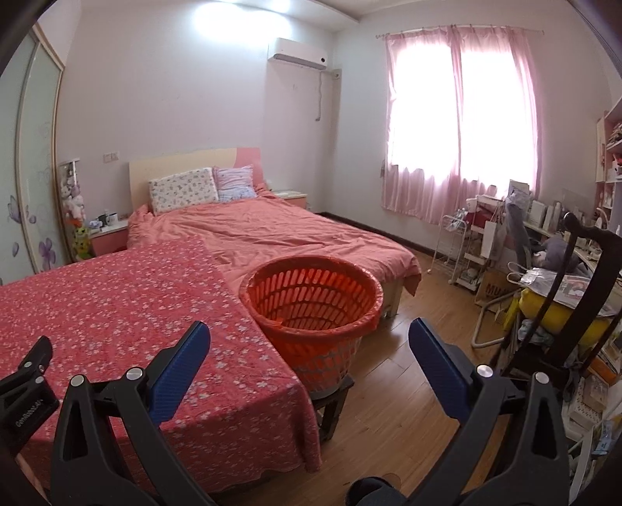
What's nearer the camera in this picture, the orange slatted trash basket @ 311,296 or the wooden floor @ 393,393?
The orange slatted trash basket is closer to the camera.

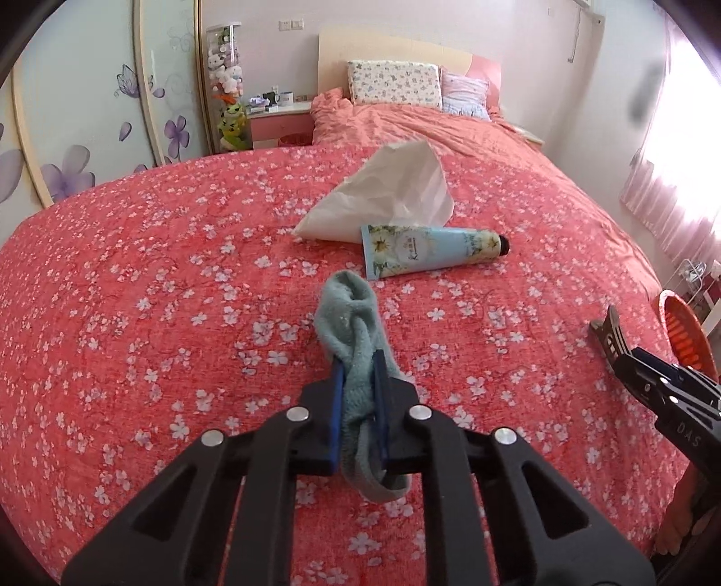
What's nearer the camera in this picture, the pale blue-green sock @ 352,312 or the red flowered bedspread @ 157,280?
The pale blue-green sock is closer to the camera.

